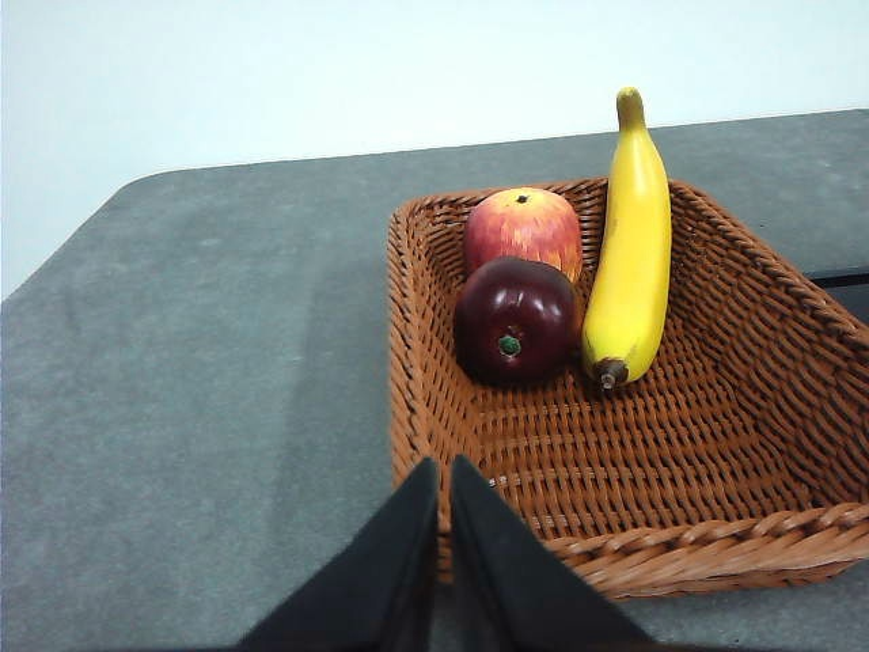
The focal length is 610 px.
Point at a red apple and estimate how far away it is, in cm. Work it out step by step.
Position in the image: (523, 223)
Opposite edges: (466, 228), (579, 237)
Size in the image = √((579 - 466)² + (237 - 228)²) = 113 px
Actual size ≈ 6.4 cm
Distance from the camera = focal length · actual size / size in the image = 610 · 6.4 / 113 = 34.5 cm
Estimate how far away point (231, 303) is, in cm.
42.5
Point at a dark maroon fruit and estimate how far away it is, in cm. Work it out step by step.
Position in the image: (513, 325)
Opposite edges: (515, 258), (515, 383)
Size in the image = 383 - 258 = 125 px
Actual size ≈ 6.1 cm
Distance from the camera = focal length · actual size / size in the image = 610 · 6.1 / 125 = 29.8 cm
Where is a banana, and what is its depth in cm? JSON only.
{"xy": [622, 326], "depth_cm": 28.7}
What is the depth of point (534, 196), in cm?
34.6
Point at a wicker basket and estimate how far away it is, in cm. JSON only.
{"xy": [713, 476], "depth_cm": 25.9}
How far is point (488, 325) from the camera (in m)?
0.29
